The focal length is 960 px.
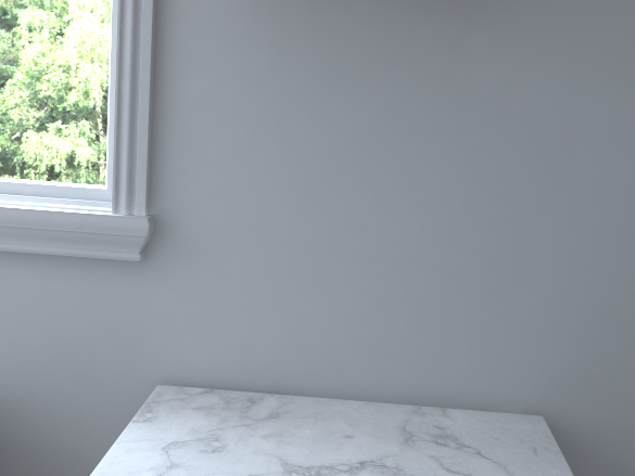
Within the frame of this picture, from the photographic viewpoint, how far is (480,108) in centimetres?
196

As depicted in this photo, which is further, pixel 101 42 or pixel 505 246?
pixel 101 42

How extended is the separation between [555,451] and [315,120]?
81 cm

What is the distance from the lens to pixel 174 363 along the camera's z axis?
2082 mm

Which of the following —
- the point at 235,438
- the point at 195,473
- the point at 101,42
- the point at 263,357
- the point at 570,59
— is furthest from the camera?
the point at 101,42

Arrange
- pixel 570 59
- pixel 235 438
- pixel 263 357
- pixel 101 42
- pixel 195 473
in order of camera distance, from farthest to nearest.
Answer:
pixel 101 42, pixel 263 357, pixel 570 59, pixel 235 438, pixel 195 473

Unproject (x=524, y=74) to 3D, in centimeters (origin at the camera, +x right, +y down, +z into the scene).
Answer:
(42, -33, 195)

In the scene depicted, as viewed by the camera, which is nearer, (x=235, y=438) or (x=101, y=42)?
(x=235, y=438)

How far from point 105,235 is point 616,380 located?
1115mm

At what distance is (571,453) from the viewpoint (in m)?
2.06

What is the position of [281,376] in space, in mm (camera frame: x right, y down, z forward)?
(-77, 300, 2073)

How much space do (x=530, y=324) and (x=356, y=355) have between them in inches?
14.7

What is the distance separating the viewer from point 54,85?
45.4ft

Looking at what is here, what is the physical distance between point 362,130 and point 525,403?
0.68 m

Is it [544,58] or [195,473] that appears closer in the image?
[195,473]

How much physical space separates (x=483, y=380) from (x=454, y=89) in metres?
0.62

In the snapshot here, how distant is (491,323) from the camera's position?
2.03 meters

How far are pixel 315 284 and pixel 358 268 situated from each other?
3.9 inches

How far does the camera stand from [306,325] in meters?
2.05

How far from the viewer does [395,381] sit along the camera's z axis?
6.75 feet

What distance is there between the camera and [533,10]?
76.0 inches

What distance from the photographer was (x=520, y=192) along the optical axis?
1.98 m

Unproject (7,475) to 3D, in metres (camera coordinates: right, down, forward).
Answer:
(-0.69, 0.53, 2.14)
